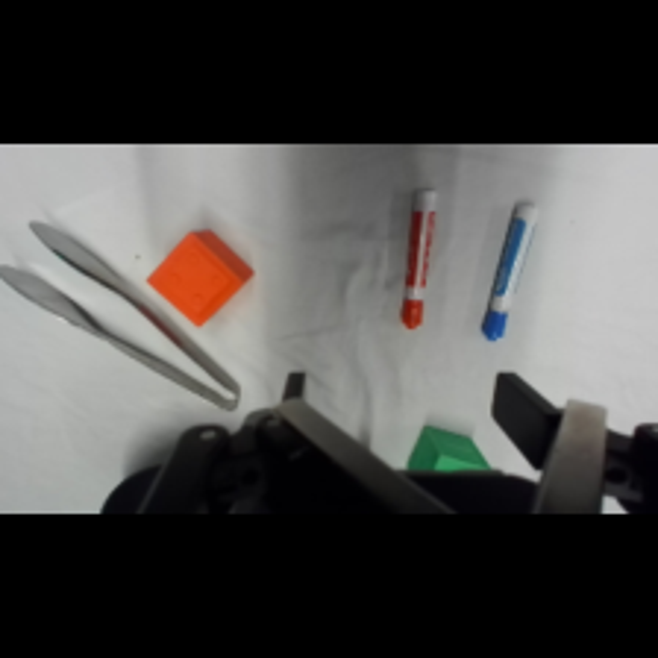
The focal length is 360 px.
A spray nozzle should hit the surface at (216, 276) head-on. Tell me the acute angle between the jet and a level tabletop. about 88°
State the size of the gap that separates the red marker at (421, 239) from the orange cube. about 14 centimeters
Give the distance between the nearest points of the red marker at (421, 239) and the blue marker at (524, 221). about 6 centimeters
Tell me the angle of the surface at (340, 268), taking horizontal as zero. about 0°
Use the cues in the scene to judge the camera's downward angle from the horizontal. about 73°
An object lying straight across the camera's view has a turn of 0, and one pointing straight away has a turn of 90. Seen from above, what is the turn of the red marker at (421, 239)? about 88°
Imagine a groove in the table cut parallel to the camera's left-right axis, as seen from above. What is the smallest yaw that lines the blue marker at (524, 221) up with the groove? about 81°
